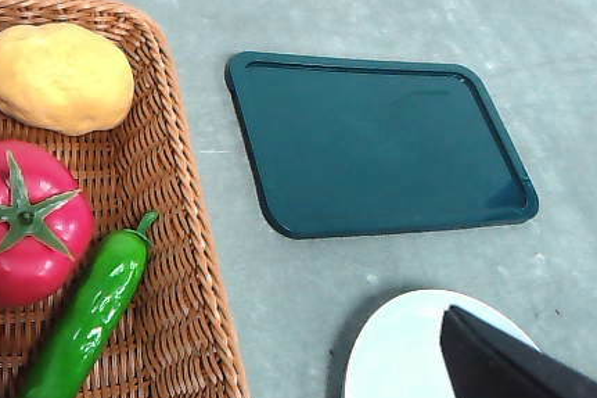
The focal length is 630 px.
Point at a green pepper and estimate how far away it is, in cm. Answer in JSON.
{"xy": [72, 348], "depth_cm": 31.9}
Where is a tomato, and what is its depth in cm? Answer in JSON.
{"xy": [9, 217], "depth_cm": 29.4}
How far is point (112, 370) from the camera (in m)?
0.349
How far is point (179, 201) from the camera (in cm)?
36.0
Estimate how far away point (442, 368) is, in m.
0.434
